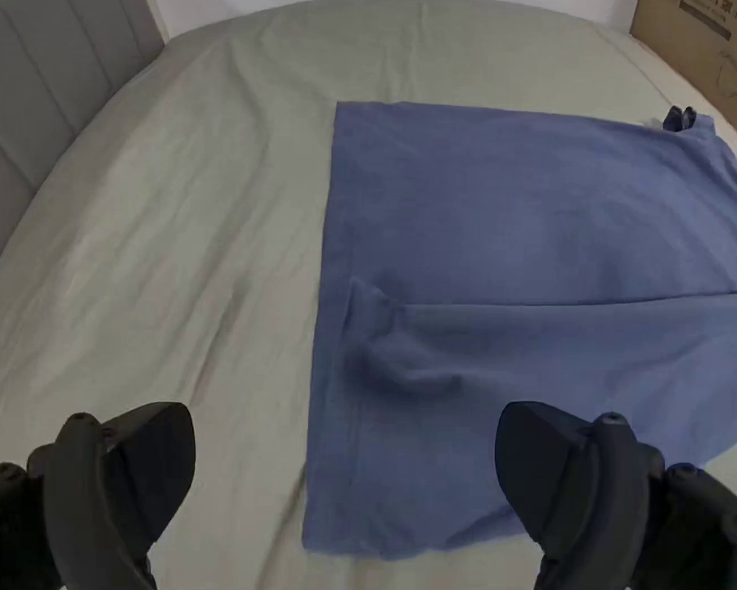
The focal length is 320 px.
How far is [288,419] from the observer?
17.4 cm

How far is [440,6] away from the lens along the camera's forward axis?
510 millimetres

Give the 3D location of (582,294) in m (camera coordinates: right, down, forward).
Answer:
(0.151, 0.003, 0.196)

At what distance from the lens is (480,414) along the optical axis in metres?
0.169

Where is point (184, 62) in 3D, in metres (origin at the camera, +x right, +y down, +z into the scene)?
(-0.360, -0.454, 0.446)

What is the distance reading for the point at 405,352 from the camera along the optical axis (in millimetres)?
188

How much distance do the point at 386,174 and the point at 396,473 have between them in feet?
0.710

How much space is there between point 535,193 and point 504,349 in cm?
13.8

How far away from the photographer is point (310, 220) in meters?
0.233

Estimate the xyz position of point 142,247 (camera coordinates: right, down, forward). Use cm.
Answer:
(-19.9, -3.8, 23.3)

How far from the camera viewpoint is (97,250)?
0.772ft

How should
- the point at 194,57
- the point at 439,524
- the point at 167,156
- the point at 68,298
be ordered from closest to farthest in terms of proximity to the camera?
1. the point at 439,524
2. the point at 68,298
3. the point at 167,156
4. the point at 194,57

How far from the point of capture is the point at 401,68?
1.119 feet

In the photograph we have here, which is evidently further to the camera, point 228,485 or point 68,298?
point 68,298

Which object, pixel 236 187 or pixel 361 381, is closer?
pixel 361 381

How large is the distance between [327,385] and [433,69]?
39.2 centimetres

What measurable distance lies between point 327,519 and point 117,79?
833mm

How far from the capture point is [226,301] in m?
0.208

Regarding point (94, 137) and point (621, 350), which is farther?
point (94, 137)

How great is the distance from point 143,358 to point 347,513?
0.171 metres

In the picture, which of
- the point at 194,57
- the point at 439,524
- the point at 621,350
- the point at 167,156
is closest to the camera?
the point at 439,524

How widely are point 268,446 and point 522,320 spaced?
6.76 inches

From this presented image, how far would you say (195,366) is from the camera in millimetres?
189
